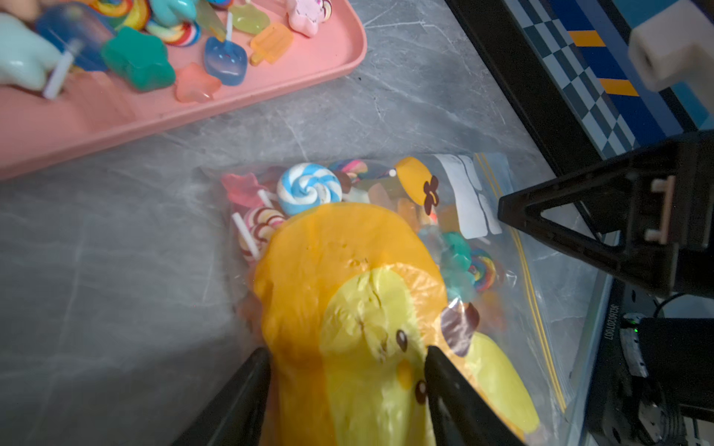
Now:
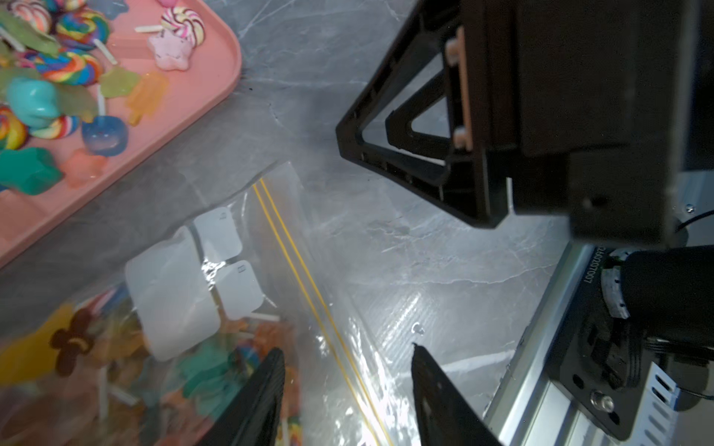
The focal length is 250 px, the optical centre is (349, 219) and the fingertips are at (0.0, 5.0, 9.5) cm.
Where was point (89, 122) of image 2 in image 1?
[220, 41]
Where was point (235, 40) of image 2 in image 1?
[362, 30]
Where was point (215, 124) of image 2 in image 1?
[327, 96]
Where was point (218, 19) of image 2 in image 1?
[349, 6]
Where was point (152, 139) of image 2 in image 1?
[271, 84]
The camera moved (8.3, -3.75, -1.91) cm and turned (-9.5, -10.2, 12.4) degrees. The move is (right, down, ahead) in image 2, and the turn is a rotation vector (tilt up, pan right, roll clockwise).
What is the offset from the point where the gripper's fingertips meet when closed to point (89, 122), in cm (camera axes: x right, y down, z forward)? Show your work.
Match in image 1: (220, 41)
Lens distortion: small
Corrected for the turn = (220, 41) rotated by (9.5, 10.2, -12.4) degrees = (220, 21)
Shift in x = 220 - 89 = 131 px
Pixels from centre = 220 - 349 = -129 px
Depth = (focal length * move right - pixels from centre * move ahead) / shift = (250 * 8.3 - (-129) * (-1.91)) / 131 = (2075 - 246.39) / 131 = 1828.61 / 131 = 14.0 cm
Right of the camera: about -14.5 cm
Down from the camera: about -5.1 cm
From the fingertips = (right, down, depth) - fingertips = (-14.5, -5.1, 14.0) - (0.0, 5.0, 9.5) = (-14.5, -10.1, 4.5) cm
Between the fingers? no
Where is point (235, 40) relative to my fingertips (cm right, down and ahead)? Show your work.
Match in image 1: (362, 30)
Lens distortion: small
Corrected for the turn = (362, 30) rotated by (9.5, 10.2, -12.4) degrees = (359, -51)
Shift in x = 359 - 235 = 124 px
Pixels from centre = 359 - 349 = 10 px
Depth = (focal length * move right - pixels from centre * move ahead) / shift = (250 * 8.3 - 10 * (-1.91)) / 124 = (2075 - (-19.1)) / 124 = 2094.1 / 124 = 16.9 cm
Right of the camera: about -7.7 cm
Down from the camera: about -11.3 cm
From the fingertips = (right, down, depth) - fingertips = (-7.7, -11.3, 16.9) - (0.0, 5.0, 9.5) = (-7.7, -16.3, 7.4) cm
Between the fingers? no
